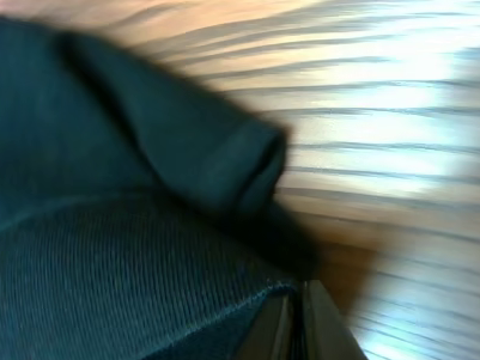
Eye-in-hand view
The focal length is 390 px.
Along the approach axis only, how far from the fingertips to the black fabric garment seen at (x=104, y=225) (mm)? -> It's 42 millimeters.
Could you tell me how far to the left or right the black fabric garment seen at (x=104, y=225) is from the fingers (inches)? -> Something like 2.7 inches left.
